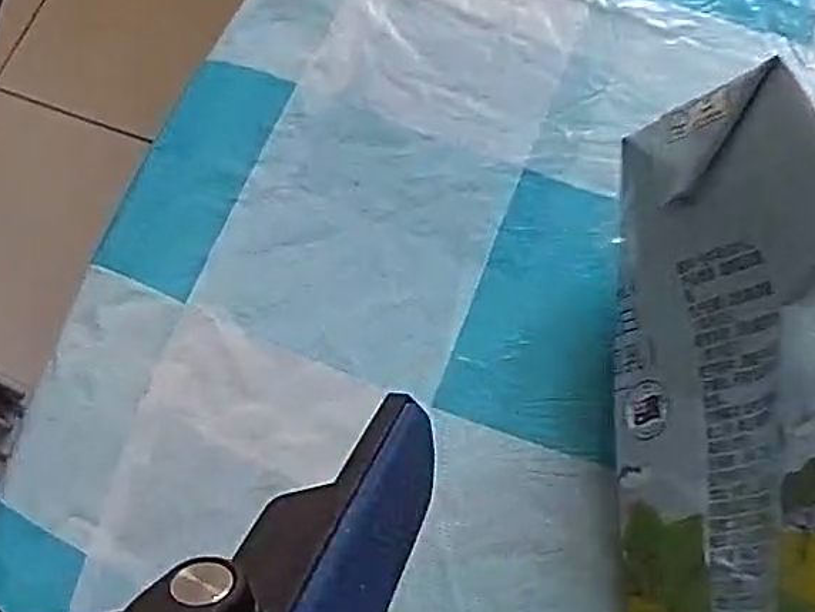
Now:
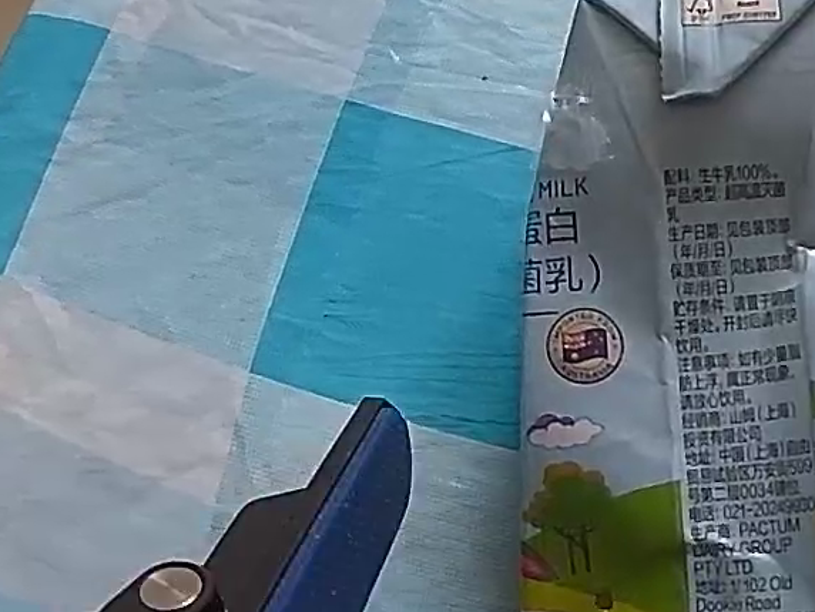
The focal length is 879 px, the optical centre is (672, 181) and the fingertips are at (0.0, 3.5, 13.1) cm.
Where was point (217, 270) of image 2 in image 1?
[399, 312]
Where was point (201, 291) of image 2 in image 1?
[383, 330]
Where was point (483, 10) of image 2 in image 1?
[646, 96]
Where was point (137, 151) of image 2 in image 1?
[322, 198]
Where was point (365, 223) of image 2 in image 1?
[536, 278]
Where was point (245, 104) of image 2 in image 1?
[427, 164]
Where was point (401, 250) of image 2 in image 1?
[566, 303]
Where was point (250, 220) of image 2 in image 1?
[431, 269]
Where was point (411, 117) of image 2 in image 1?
[580, 187]
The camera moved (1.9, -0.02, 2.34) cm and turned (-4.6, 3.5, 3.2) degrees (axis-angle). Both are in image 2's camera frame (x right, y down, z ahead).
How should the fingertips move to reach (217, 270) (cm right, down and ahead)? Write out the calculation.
Match in image 1: (399, 312)
Lens distortion: too large to triangulate
Estimated depth ~ 14.2 cm
Right of the camera ~ -8.2 cm
Down from the camera ~ 1.6 cm
From the fingertips = (right, down, depth) - fingertips = (-8.2, 1.6, 14.2) - (0.0, 3.5, 13.1) = (-8.2, -1.9, 1.1) cm
Between the fingers? no
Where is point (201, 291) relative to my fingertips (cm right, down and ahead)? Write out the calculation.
Match in image 1: (383, 330)
Lens distortion: too large to triangulate
Estimated depth ~ 14.0 cm
Right of the camera ~ -8.4 cm
Down from the camera ~ 2.0 cm
From the fingertips = (right, down, depth) - fingertips = (-8.4, 2.0, 14.0) - (0.0, 3.5, 13.1) = (-8.4, -1.5, 0.9) cm
Between the fingers? no
